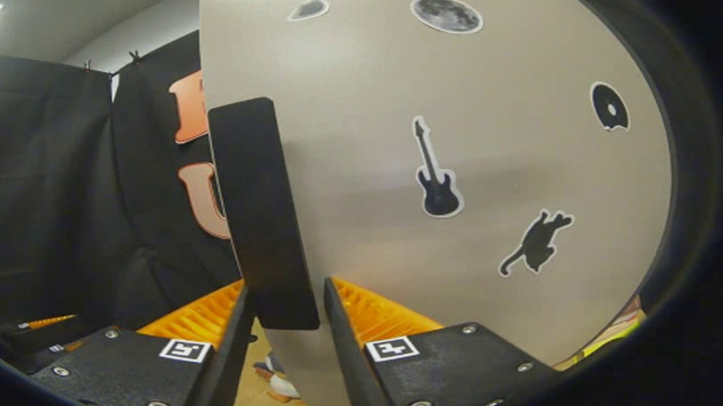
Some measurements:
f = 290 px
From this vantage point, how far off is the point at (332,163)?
I'd estimate 148 millimetres.
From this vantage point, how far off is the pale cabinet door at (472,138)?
I'd estimate 150 millimetres.
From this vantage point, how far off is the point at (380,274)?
I'd estimate 159 millimetres.
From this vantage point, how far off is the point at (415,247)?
I'd estimate 158 millimetres.
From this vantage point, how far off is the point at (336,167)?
I'd estimate 148 millimetres.
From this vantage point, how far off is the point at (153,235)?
I'd estimate 554 millimetres.
